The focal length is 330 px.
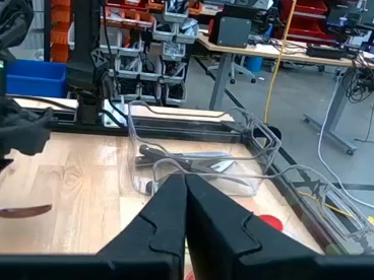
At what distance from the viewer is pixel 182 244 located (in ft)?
0.21

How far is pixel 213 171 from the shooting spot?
2.072 feet

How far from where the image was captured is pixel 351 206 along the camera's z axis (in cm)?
45.4

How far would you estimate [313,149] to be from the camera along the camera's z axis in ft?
9.72

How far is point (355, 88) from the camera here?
3044 mm

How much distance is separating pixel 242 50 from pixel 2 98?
2084mm

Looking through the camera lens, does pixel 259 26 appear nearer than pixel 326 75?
Yes

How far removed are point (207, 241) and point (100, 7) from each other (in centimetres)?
59.0

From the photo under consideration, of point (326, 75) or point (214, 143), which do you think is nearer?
point (214, 143)

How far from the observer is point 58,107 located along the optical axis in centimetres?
73.4

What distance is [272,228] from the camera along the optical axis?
0.07m

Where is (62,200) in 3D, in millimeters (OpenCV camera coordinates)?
(-194, 94, 493)

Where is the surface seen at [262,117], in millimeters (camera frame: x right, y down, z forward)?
(743, -231, 3374)

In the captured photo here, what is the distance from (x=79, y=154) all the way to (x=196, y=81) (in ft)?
11.04

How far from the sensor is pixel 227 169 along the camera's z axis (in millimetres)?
660

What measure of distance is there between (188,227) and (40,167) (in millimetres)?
535

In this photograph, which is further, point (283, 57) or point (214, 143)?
point (283, 57)
